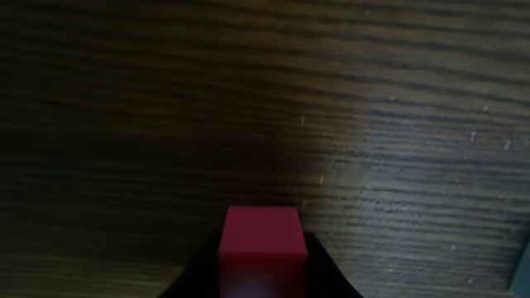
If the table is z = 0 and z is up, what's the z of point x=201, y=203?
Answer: around 0.0 cm
